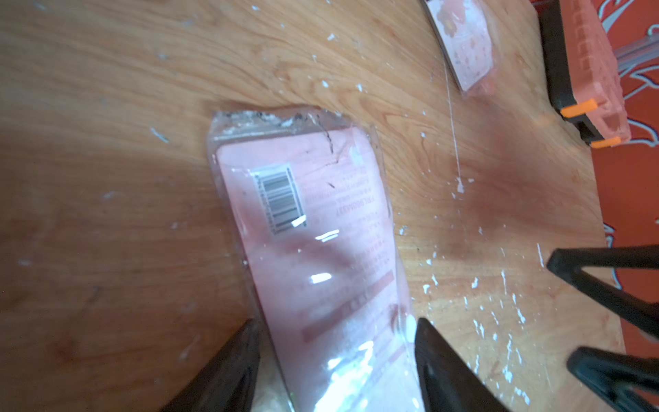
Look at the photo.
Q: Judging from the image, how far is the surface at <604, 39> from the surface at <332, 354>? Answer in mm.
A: approximately 707 millimetres
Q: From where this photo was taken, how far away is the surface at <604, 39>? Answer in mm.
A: approximately 437 millimetres
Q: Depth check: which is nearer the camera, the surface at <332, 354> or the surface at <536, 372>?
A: the surface at <332, 354>
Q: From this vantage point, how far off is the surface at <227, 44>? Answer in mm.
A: approximately 107 millimetres
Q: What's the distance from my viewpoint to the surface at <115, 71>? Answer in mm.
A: approximately 83 millimetres
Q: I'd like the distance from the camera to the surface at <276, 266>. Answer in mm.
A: approximately 99 millimetres
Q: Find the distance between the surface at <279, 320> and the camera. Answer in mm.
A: approximately 98 millimetres
